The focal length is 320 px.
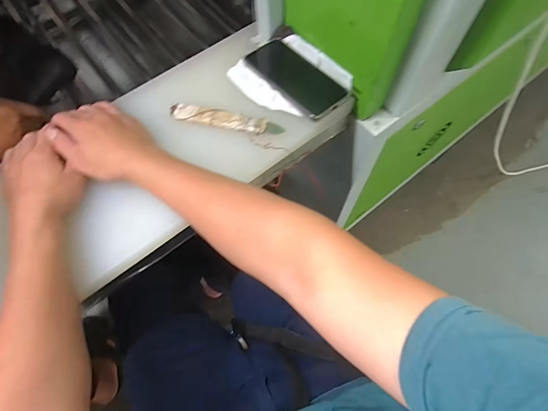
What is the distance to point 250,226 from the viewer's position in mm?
298

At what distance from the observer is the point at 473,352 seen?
7.28 inches

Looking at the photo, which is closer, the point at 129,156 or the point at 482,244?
the point at 129,156

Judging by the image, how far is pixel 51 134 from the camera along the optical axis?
429 mm

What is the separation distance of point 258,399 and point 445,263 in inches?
44.07

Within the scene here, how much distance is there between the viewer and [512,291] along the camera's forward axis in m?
1.229

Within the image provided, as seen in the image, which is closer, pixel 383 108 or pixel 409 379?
pixel 409 379

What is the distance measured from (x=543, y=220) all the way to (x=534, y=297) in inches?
11.89

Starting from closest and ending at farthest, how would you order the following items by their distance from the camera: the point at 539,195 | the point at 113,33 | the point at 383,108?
the point at 383,108 < the point at 113,33 < the point at 539,195

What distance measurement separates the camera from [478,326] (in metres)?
0.199

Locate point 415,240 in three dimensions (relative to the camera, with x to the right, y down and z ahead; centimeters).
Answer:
(55.8, 13.9, 126.5)

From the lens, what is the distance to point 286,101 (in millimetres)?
468

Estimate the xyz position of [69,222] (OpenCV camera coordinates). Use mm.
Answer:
(-247, 20, 387)

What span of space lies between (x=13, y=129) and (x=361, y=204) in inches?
34.99

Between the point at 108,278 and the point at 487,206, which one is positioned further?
the point at 487,206

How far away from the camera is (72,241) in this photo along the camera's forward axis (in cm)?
38.1

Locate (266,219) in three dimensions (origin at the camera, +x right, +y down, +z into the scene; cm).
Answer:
(-0.7, 1.3, 28.8)

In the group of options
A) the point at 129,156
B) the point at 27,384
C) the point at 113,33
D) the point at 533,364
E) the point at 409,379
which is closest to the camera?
the point at 533,364

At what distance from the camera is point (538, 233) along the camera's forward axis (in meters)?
1.247

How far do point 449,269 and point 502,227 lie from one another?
27.5 cm

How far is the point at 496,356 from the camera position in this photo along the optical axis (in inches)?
7.12

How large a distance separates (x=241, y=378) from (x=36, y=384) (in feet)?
0.806

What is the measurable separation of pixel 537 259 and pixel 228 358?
4.303 ft
